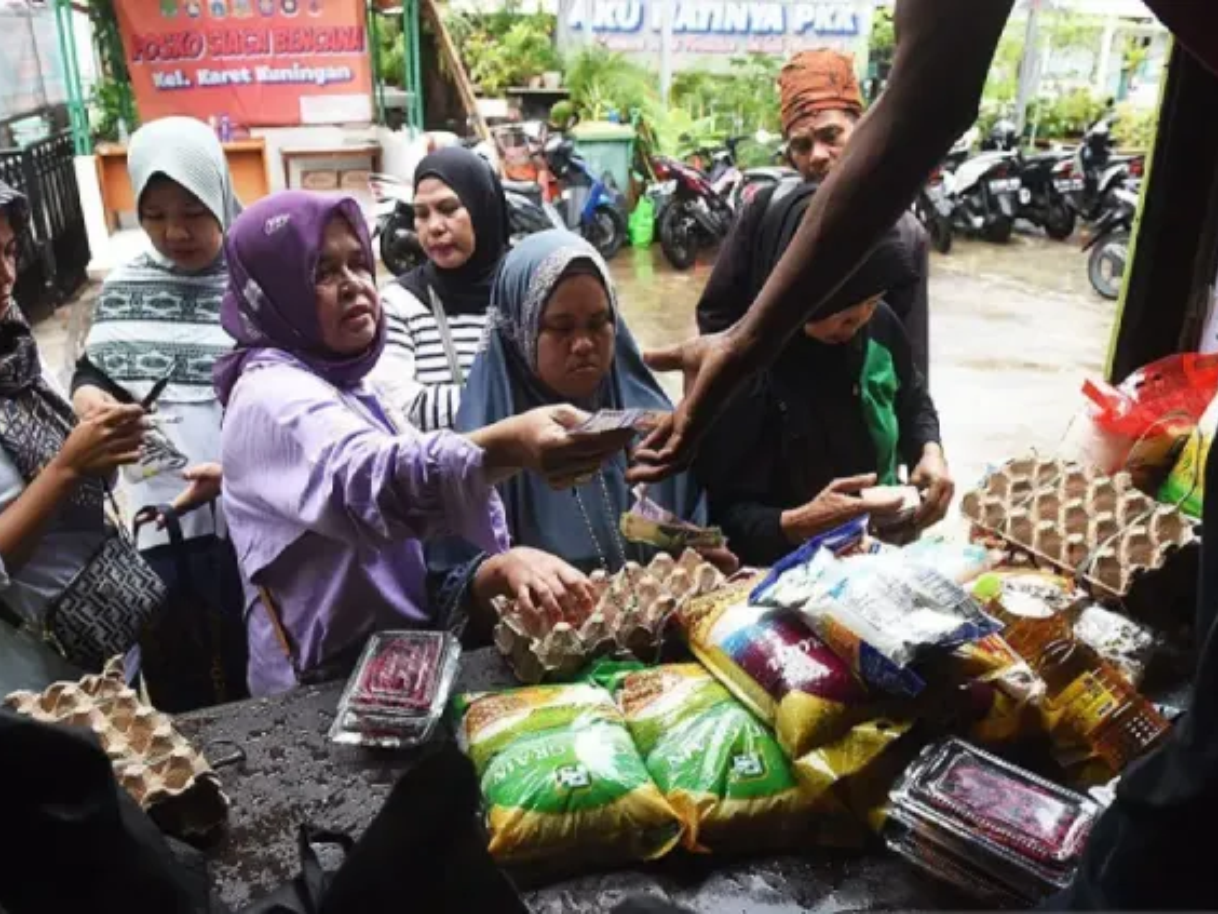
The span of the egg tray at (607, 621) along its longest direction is 28 centimetres.
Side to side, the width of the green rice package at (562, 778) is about 25 centimetres.
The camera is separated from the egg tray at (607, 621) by 148 centimetres.
